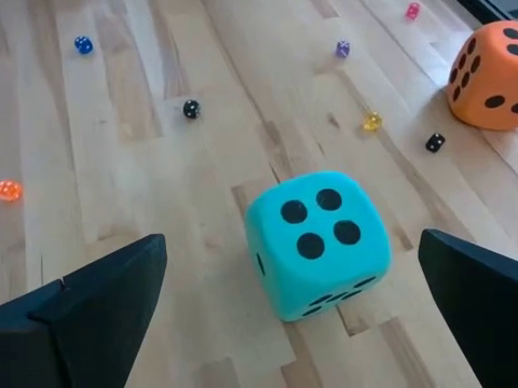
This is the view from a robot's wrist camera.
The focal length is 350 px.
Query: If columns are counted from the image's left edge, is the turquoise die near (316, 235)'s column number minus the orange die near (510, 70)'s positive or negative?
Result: Negative.
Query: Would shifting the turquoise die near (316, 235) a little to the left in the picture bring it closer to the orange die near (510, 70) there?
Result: No.
